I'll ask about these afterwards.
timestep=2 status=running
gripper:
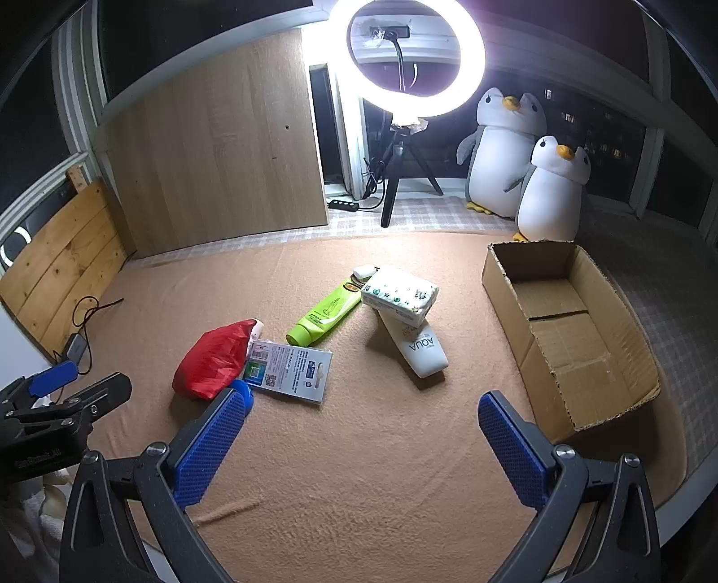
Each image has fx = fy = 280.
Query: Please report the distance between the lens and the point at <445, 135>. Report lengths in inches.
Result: About 20.5 inches.
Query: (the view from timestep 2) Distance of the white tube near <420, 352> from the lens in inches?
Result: About 11.1 inches.
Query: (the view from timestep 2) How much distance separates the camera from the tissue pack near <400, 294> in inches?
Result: About 11.6 inches.
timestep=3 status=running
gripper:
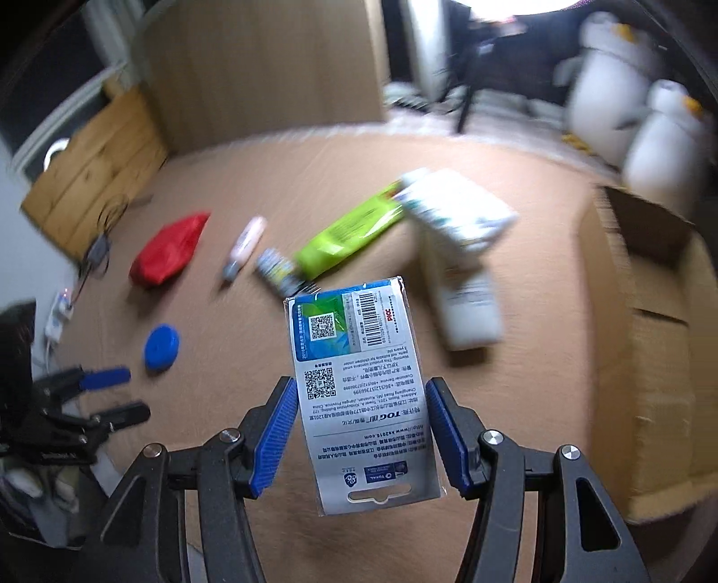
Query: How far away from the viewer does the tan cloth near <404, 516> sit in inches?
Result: About 5.6 inches.
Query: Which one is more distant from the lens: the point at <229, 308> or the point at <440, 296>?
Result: The point at <229, 308>.
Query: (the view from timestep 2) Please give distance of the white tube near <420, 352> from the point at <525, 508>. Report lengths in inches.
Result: About 7.9 inches.
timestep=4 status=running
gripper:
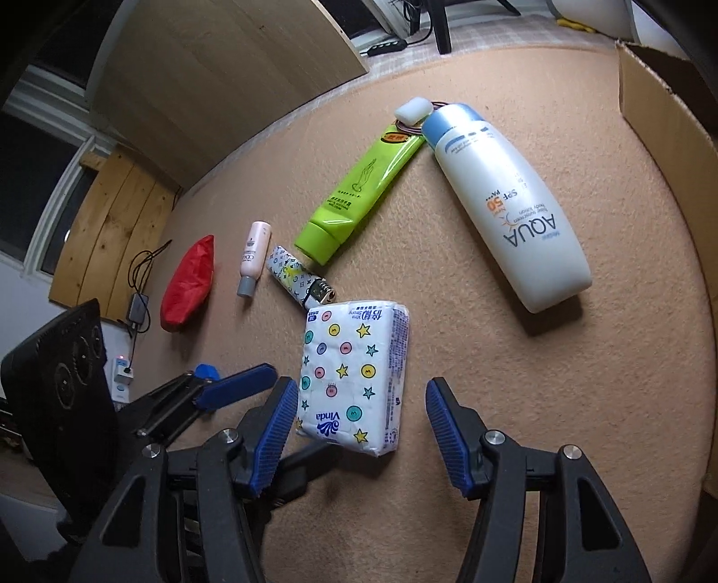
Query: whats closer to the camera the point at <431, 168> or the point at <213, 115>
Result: The point at <431, 168>.
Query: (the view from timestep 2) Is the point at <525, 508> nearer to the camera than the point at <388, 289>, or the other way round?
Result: The point at <525, 508>.
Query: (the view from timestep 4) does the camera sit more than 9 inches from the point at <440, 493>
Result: No.
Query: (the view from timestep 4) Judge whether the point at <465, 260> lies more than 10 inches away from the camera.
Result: No.
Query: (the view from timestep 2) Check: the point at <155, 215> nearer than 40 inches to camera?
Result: Yes.
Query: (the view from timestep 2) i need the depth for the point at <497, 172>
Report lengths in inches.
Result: About 16.5 inches.
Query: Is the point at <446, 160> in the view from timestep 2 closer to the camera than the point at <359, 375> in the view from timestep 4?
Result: No.
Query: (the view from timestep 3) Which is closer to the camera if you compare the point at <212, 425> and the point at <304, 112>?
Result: The point at <212, 425>.
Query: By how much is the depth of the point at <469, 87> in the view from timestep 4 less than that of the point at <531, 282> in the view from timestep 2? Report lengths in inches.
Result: 7.2 inches.
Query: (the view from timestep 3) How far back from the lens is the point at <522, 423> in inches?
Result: About 6.0 inches.
